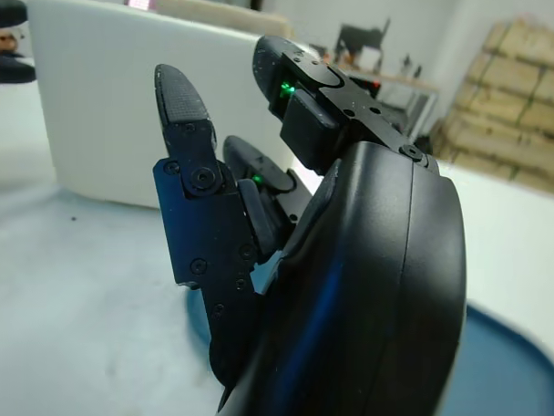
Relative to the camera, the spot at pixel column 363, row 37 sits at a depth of 341.4 cm.
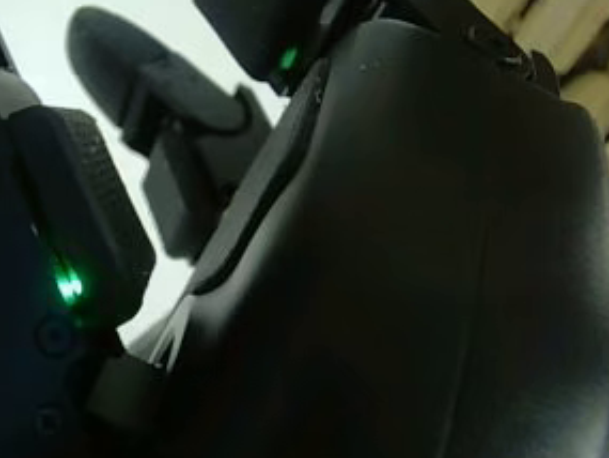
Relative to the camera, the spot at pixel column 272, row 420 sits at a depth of 5.7 cm.
